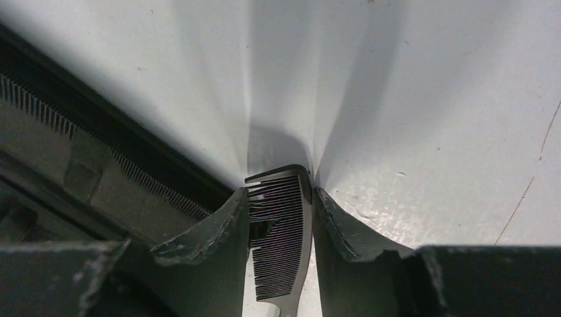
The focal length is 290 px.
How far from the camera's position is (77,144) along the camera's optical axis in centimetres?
15.7

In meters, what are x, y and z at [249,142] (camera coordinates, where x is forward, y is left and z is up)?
(0.141, 0.016, 0.008)

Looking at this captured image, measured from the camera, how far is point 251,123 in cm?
13.4

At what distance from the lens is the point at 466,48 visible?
0.096 meters

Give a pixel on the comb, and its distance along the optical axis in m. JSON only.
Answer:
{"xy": [284, 224], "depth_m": 0.160}

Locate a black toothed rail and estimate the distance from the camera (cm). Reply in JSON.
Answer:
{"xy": [98, 148], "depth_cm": 15.4}

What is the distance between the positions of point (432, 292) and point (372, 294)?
2.2 centimetres

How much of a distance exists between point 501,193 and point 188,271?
0.440 ft

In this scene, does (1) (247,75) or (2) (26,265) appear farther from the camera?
(1) (247,75)

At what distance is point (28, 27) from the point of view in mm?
133

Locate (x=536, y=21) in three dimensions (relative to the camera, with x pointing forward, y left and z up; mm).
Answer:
(87, -79, 43)

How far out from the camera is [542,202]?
0.397 ft

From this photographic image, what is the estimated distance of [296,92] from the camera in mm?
120

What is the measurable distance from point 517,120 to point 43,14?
0.203m

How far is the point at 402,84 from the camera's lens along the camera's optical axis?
0.108 meters

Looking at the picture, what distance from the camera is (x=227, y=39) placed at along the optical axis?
11.4cm

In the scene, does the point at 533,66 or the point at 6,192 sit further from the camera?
the point at 6,192

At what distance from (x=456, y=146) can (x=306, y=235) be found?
0.089 meters

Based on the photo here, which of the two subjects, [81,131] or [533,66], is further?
[81,131]
